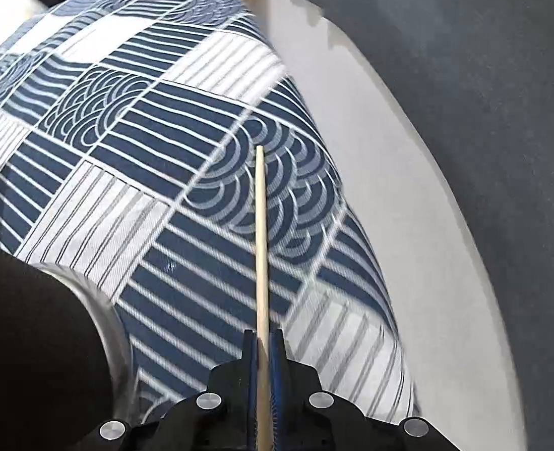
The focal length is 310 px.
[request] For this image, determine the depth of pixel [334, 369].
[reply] Around 4.9 in.
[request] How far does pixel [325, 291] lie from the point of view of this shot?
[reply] Estimated at 5.4 in.
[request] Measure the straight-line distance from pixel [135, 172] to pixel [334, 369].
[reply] Just about 5.6 in.
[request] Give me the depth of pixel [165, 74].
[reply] I'd estimate 7.7 in.
